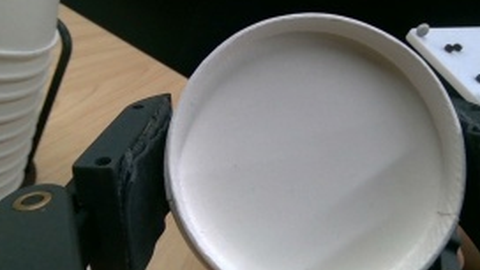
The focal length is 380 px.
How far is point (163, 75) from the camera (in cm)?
56.0
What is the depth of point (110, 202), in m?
0.072
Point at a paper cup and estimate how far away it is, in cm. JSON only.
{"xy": [315, 154], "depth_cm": 9.3}
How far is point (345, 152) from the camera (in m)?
0.093
